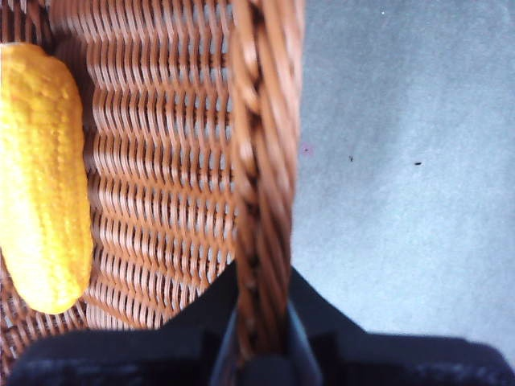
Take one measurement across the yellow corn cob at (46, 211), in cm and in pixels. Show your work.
True span ≈ 13.7 cm
Endpoints: (46, 55), (46, 313)
Apparent span = 313 - 55 = 258 px
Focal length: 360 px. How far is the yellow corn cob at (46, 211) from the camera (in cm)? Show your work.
Distance from the camera = focal length · true span / apparent span = 360 · 13.7 / 258 = 19.1 cm
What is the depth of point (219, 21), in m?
0.159
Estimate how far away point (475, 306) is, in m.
0.321
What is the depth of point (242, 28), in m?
0.083
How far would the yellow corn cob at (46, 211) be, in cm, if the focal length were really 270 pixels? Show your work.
Distance from the camera = focal length · true span / apparent span = 270 · 13.7 / 258 = 14.3 cm
